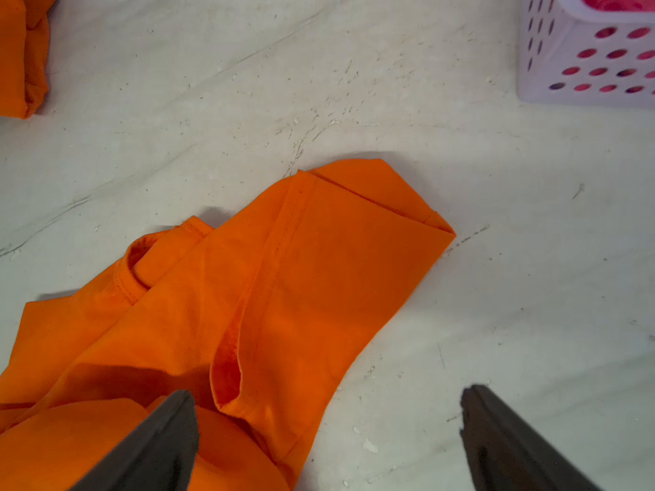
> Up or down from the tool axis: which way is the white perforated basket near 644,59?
up
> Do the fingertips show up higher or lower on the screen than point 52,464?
higher
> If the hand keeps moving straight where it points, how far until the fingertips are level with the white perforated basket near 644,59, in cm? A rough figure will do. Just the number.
13
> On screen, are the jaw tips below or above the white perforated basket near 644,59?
below
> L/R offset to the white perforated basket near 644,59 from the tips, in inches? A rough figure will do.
7 to the right
